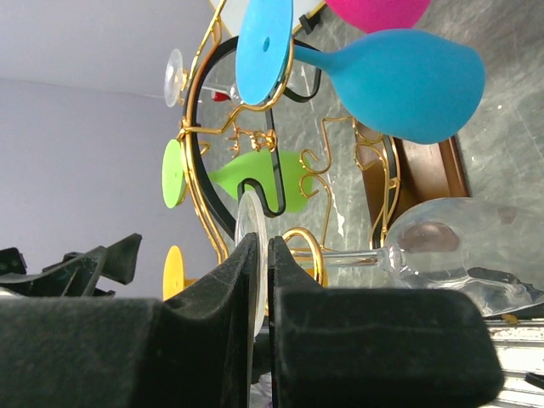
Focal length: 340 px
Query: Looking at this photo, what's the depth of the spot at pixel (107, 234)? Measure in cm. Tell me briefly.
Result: Depth: 85.8 cm.
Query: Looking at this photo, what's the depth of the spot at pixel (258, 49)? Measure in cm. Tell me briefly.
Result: About 21.0 cm from the camera.
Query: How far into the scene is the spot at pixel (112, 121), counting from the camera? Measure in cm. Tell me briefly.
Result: 95.8 cm.
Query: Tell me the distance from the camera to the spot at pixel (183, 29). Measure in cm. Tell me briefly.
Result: Roughly 82.4 cm.
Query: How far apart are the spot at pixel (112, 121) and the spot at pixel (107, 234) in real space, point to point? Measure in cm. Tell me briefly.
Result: Approximately 33.1 cm.
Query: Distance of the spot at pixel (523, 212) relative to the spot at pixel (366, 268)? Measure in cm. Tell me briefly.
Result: Straight line: 22.4 cm.
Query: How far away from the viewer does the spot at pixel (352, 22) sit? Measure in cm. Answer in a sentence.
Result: I'd estimate 30.8 cm.
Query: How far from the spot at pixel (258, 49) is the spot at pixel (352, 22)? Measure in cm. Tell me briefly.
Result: ~14.5 cm
